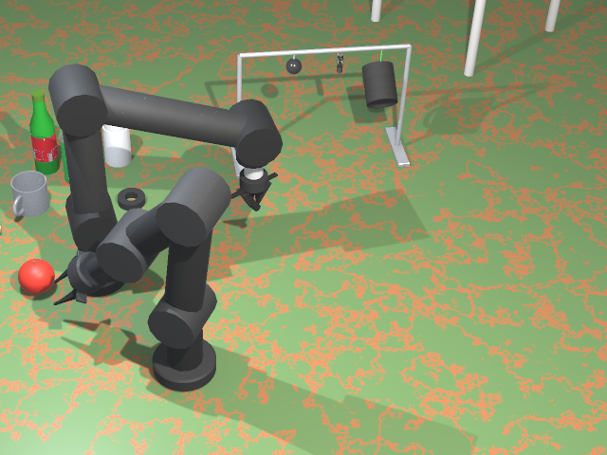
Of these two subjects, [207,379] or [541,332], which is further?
[541,332]

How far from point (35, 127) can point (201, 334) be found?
786mm

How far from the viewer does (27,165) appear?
9.633ft

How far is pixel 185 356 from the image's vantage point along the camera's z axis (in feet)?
7.778

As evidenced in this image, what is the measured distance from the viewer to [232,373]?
2448 millimetres

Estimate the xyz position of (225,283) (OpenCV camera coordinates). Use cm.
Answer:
(-18.1, 13.0, 264.8)

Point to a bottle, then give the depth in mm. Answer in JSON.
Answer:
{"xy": [43, 136], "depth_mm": 2830}

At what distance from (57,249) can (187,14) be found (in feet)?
3.576

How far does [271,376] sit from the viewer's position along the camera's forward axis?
96.27 inches

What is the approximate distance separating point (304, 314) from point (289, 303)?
4.7cm

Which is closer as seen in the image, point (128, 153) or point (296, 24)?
point (128, 153)

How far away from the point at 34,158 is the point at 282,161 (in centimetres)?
63.0

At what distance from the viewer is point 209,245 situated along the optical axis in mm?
2179

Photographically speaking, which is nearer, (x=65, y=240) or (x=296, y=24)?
(x=65, y=240)

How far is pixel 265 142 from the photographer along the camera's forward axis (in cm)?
246.0

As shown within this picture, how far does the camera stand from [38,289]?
2.559 m

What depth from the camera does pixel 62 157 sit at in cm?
296.5

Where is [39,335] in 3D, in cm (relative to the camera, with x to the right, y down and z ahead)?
(-57.6, 23.5, 250.5)
